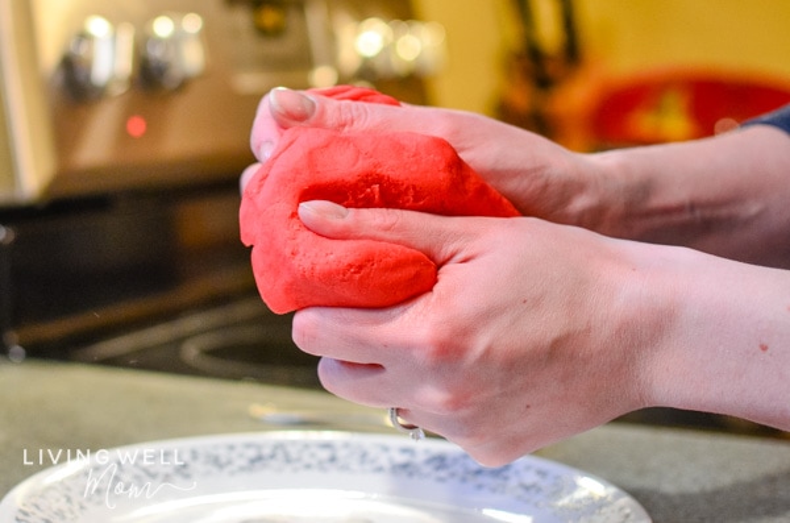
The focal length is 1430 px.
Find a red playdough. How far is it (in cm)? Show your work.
Location: (353, 185)
Edge pixels: (253, 250), (477, 174)
Size in the image = √((477 − 253)² + (250 − 174)²) = 237 px
Actual size ≈ 8.7 cm
Distance from the camera = focal length × actual size / size in the image = 1430 × 8.7 / 237 = 52.5 cm
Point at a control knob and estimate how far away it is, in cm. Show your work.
Location: (173, 50)
Edge pixels: (158, 87), (187, 13)
Size in the image = √((187 − 158)² + (87 − 13)²) = 79 px
Actual size ≈ 4.8 cm
Distance from the camera = focal length × actual size / size in the image = 1430 × 4.8 / 79 = 86.9 cm
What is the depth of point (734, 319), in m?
0.517
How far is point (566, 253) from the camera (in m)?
0.526
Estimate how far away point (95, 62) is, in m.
0.799
